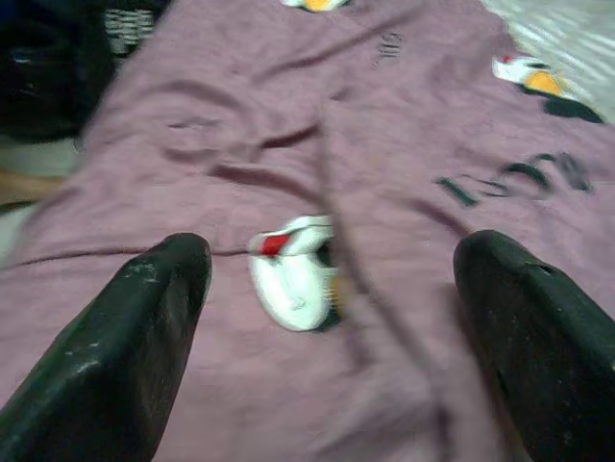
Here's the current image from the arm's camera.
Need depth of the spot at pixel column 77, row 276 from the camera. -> The spot at pixel column 77, row 276 appears at a camera distance of 18.9cm.
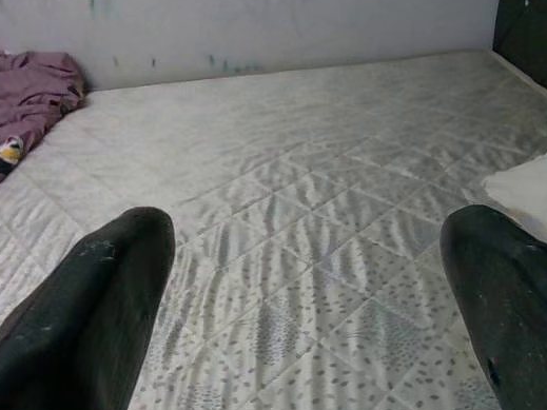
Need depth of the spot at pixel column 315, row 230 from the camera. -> The spot at pixel column 315, row 230 appears at a camera distance of 67.4cm.
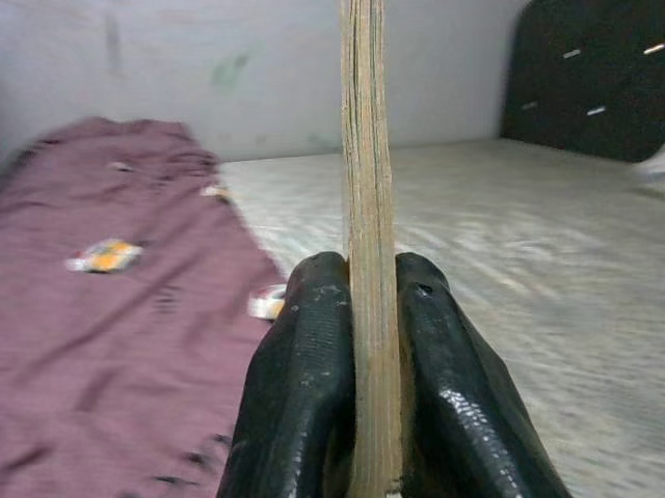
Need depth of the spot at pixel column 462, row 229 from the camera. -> The spot at pixel column 462, row 229 appears at a camera distance of 79.4cm.
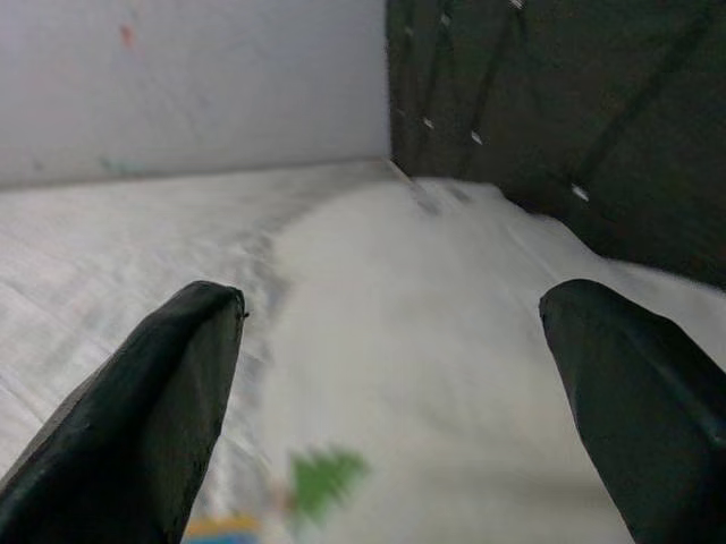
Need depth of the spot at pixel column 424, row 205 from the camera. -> The spot at pixel column 424, row 205 appears at a camera distance of 44.4cm.
